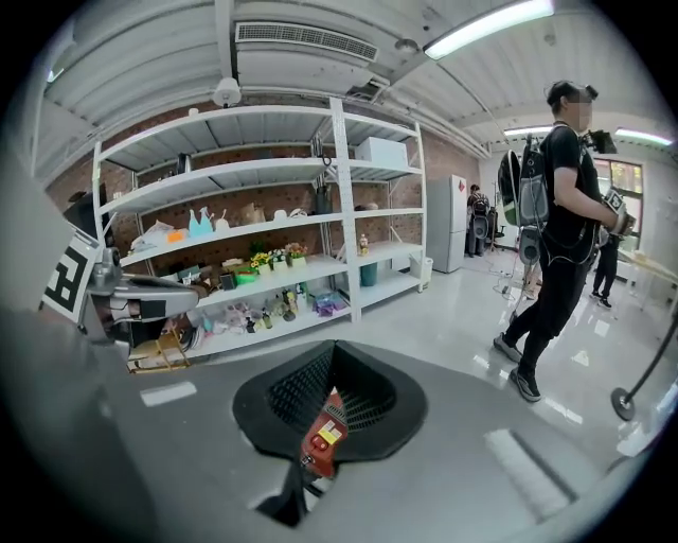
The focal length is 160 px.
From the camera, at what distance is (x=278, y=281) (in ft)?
3.779

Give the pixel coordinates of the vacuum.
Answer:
[323, 438]

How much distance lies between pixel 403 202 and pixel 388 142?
3.725 feet

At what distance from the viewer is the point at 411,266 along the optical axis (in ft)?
6.566

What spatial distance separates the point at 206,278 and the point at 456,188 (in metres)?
3.163

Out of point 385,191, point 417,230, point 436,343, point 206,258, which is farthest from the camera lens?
point 417,230

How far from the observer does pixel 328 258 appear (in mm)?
1616

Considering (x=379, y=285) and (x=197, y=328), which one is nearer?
(x=197, y=328)

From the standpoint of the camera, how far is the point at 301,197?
5.400 feet

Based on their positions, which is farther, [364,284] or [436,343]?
[364,284]

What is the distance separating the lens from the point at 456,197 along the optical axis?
193.5 cm

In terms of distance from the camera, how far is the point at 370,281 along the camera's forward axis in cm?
178.5

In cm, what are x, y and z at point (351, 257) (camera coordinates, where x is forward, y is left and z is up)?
(132.2, -11.1, 9.5)

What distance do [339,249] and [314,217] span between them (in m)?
0.868

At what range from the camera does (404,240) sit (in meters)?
2.454

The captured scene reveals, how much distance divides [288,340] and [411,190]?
8.738 ft

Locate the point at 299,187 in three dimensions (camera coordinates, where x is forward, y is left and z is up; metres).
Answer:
(1.596, 0.416, 0.879)

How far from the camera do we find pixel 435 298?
1736mm
